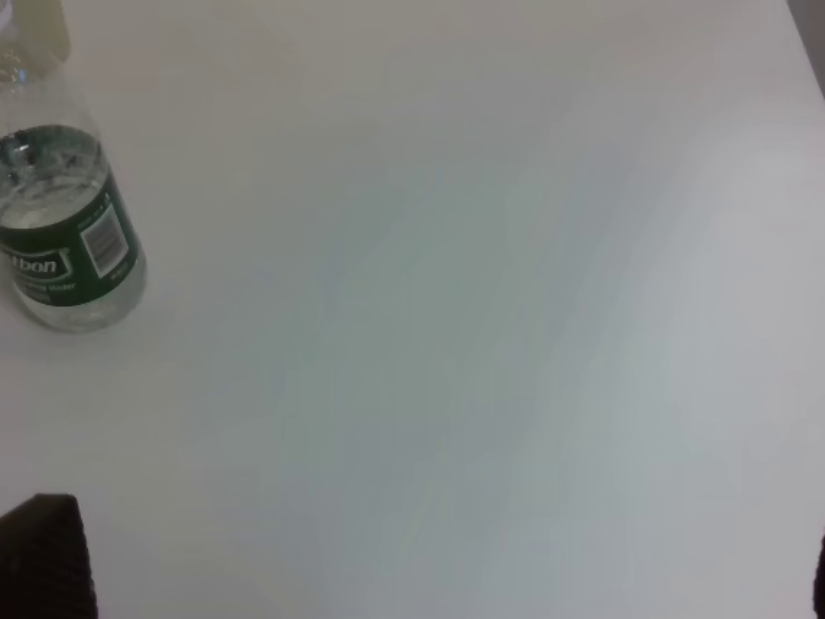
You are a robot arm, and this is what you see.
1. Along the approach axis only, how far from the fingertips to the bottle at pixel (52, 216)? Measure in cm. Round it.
About 26 cm, forward only.
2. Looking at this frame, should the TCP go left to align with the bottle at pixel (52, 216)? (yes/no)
Yes.
